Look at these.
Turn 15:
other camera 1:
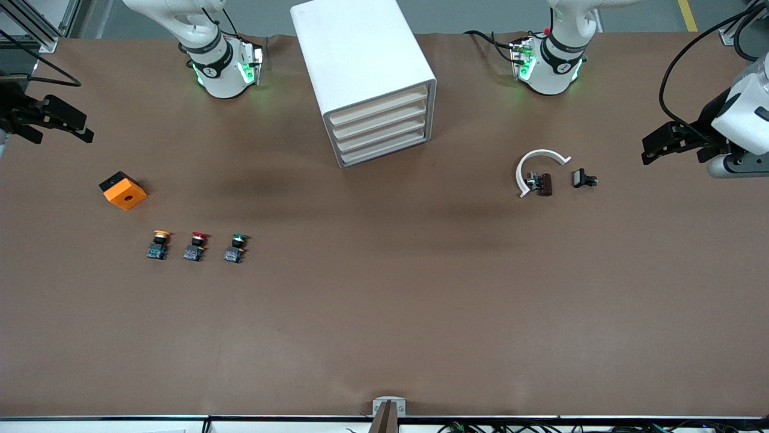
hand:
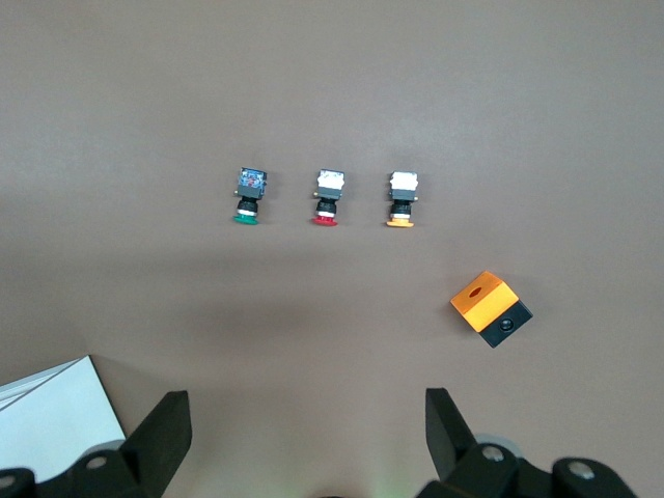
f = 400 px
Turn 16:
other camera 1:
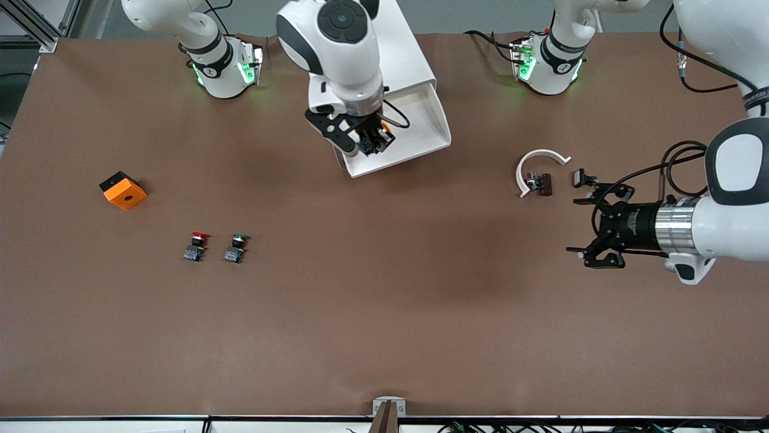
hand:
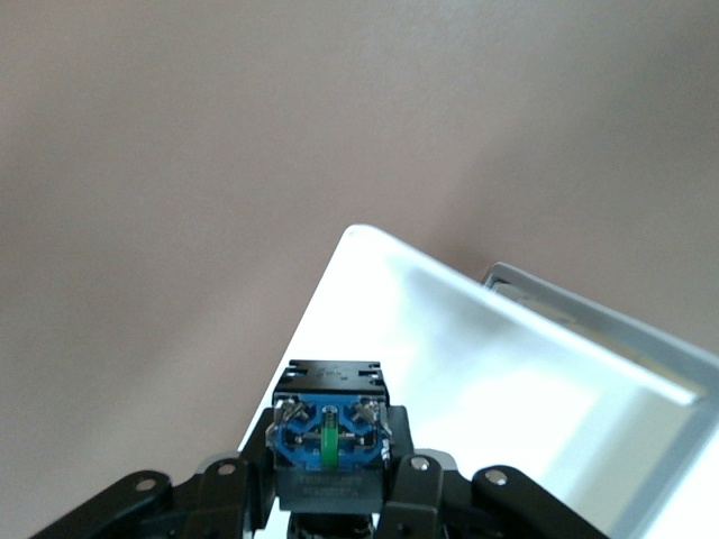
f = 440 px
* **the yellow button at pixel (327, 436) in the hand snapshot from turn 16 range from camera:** 122 mm.
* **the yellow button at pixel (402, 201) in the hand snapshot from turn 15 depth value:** 576 mm.
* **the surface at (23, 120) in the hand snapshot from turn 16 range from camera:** 403 mm.
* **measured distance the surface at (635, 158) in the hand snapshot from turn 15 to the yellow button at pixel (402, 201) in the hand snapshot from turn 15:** 340 mm.
